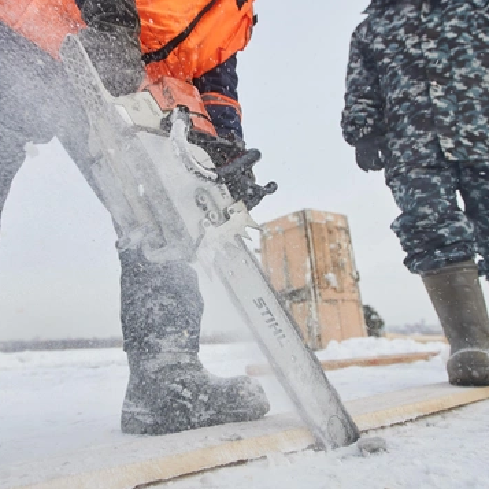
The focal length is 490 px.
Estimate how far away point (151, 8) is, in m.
1.275
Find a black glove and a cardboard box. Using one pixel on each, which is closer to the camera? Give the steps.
Black glove: at (114, 40), depth ≈ 112.2 cm
Cardboard box: at (315, 274), depth ≈ 408.9 cm
Comparison: 112.2 < 408.9
Closer to the camera: black glove
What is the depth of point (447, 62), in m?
1.846
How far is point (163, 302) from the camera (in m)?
1.295
